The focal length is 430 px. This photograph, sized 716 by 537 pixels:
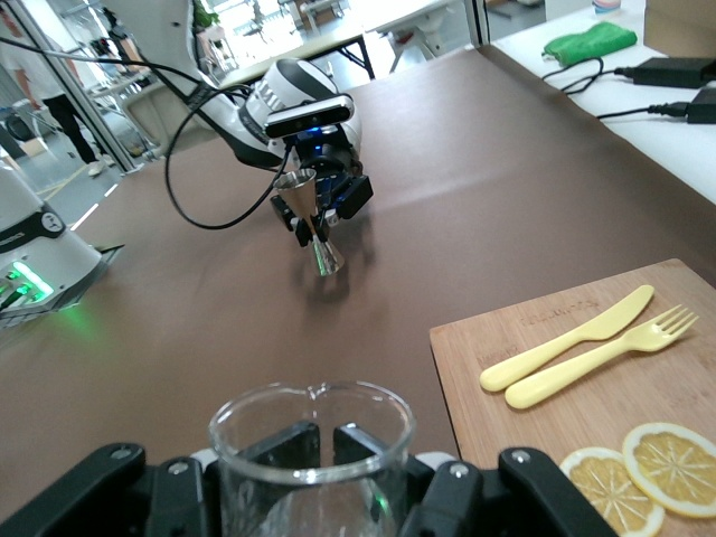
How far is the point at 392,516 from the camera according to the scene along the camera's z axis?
87 millimetres

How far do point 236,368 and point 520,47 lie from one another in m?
1.053

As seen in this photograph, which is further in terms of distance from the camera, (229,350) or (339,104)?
(229,350)

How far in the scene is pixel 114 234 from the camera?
98.9cm

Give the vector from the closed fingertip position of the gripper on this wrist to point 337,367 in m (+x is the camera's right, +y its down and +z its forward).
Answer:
(-0.014, 0.041, 0.286)

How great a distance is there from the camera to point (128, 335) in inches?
24.91

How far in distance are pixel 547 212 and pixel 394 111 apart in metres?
0.589

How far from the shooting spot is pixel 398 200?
0.678m

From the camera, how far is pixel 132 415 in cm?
49.5

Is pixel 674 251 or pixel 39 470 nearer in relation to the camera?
pixel 674 251

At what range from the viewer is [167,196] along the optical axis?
1.086 m

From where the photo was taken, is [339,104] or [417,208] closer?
[339,104]

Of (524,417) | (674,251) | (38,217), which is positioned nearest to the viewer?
(524,417)

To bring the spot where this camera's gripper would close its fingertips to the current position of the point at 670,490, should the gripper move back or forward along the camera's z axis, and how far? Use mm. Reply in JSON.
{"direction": "forward", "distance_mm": 91}

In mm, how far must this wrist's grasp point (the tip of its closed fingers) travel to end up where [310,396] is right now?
16

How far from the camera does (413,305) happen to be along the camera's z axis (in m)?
0.484

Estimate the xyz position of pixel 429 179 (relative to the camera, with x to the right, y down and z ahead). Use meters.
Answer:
(0.110, -0.147, 0.699)

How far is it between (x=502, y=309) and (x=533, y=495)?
337mm

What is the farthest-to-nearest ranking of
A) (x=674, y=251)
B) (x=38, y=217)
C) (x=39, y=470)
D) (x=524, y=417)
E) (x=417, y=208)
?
1. (x=38, y=217)
2. (x=417, y=208)
3. (x=39, y=470)
4. (x=674, y=251)
5. (x=524, y=417)

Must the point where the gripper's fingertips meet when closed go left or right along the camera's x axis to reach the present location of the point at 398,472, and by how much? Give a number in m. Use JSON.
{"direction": "right", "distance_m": 0.021}

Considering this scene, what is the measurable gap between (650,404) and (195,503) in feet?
1.045

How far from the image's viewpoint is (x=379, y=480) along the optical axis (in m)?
0.106

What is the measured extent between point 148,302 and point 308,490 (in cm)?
67.9

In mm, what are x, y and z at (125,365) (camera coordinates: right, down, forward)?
(-315, 127, 577)

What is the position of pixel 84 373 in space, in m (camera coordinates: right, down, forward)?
(-0.383, 0.142, 0.594)

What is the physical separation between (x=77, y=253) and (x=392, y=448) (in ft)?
2.977

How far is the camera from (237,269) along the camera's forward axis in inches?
26.75
